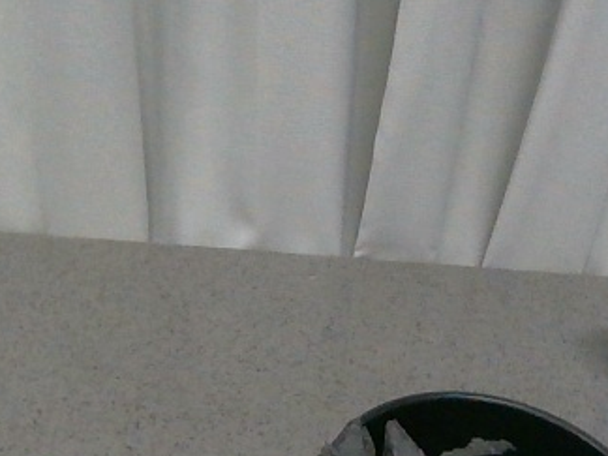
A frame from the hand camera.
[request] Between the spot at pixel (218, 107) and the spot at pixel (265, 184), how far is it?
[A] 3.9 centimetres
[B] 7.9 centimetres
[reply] [B]
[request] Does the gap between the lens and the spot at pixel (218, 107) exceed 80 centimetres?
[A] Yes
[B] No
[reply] [B]
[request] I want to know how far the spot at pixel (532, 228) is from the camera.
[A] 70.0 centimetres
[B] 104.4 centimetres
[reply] [A]
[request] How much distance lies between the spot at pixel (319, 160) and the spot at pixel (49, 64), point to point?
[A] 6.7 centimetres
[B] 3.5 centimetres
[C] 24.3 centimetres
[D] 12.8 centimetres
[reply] [C]
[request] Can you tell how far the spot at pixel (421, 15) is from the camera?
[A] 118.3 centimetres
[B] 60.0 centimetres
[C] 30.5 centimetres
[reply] [B]
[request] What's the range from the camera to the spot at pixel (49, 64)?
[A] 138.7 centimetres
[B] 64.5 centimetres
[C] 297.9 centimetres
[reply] [B]
